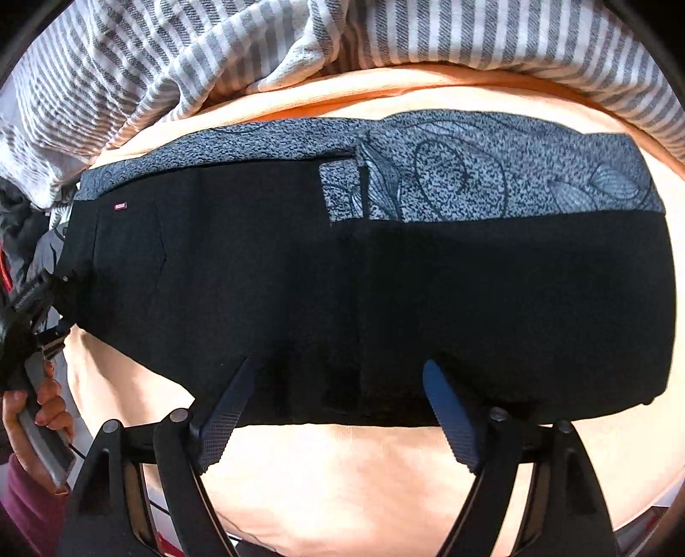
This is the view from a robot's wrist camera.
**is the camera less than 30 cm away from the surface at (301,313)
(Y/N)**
Y

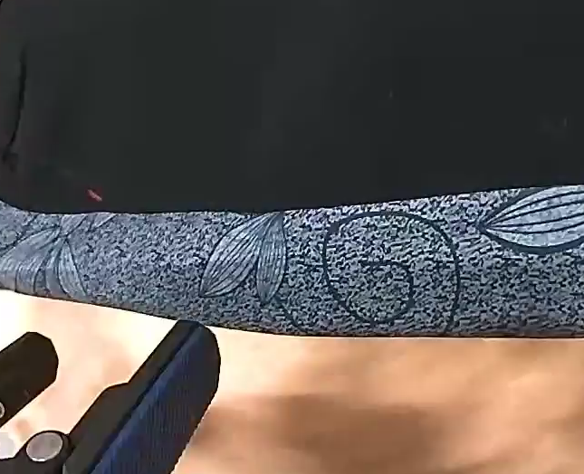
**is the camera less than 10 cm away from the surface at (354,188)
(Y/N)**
N

